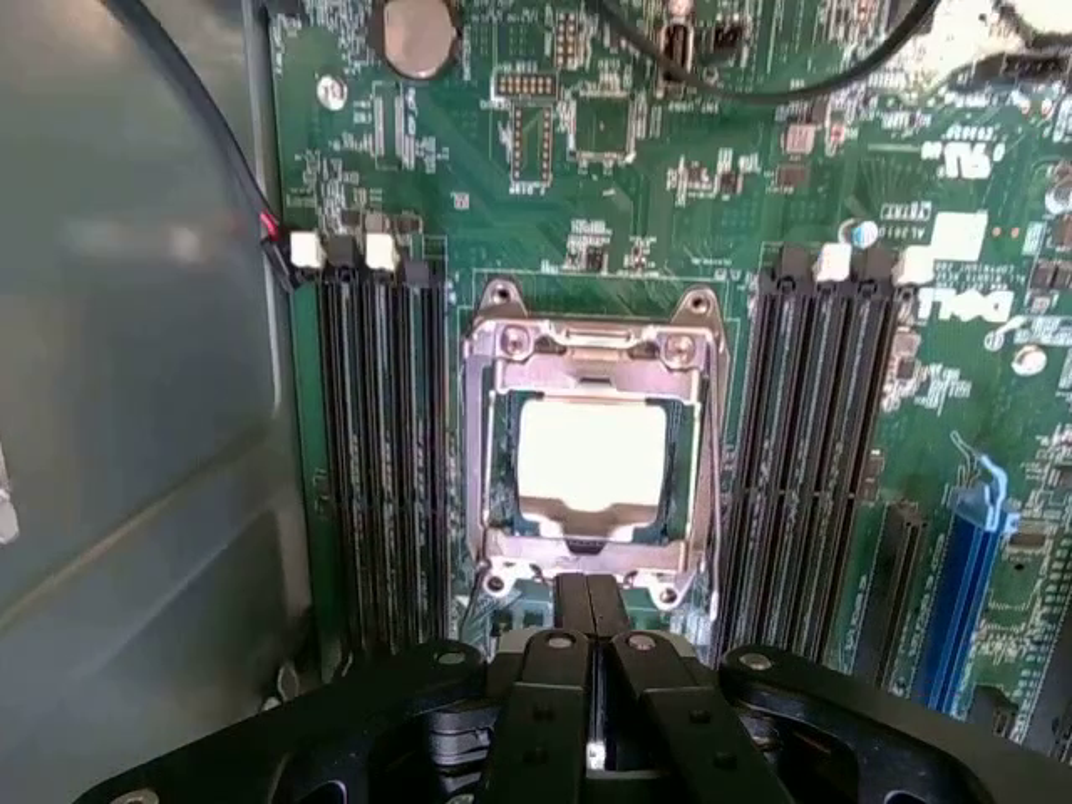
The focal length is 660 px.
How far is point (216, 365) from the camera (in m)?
0.165
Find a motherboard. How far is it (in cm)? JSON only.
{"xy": [731, 355], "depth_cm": 19.1}
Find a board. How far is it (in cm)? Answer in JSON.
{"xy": [600, 185], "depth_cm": 18.0}
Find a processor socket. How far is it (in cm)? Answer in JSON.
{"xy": [593, 414], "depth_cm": 19.2}
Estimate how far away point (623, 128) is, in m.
0.176
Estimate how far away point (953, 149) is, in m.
0.171
